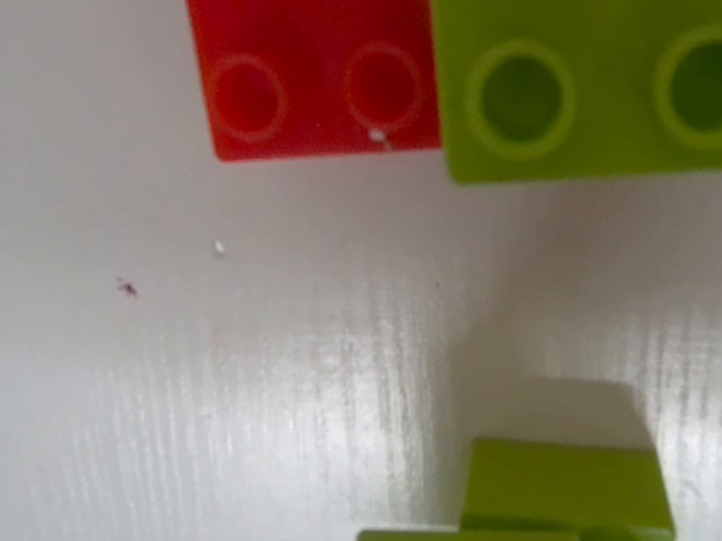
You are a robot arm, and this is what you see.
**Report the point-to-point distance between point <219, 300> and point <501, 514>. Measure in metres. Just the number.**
0.054

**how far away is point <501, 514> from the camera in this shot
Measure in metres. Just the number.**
0.105

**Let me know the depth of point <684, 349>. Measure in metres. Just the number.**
0.108

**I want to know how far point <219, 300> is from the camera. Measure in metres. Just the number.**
0.121

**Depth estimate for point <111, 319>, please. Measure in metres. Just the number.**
0.125

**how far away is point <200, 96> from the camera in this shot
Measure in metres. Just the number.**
0.112

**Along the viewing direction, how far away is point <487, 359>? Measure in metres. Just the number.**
0.115

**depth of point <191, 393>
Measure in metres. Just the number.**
0.127

